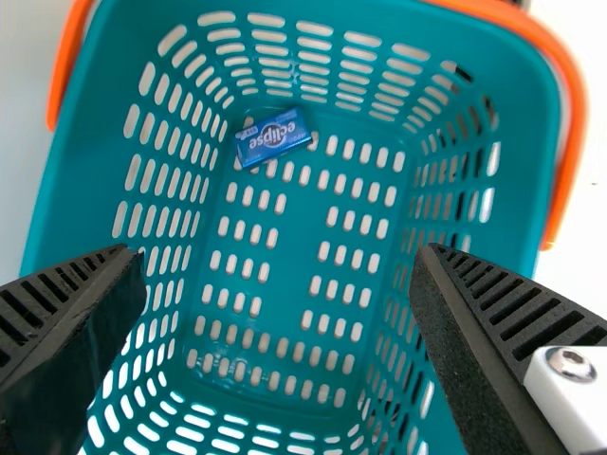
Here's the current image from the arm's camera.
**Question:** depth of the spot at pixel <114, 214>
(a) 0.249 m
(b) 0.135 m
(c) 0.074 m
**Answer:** (a)

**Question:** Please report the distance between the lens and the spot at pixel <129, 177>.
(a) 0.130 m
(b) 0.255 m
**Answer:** (b)

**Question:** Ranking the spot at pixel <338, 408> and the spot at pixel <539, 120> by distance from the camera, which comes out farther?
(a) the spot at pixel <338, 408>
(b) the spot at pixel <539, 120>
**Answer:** (a)

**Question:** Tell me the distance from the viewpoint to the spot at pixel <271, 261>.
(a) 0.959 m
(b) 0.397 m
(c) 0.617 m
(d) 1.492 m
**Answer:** (b)

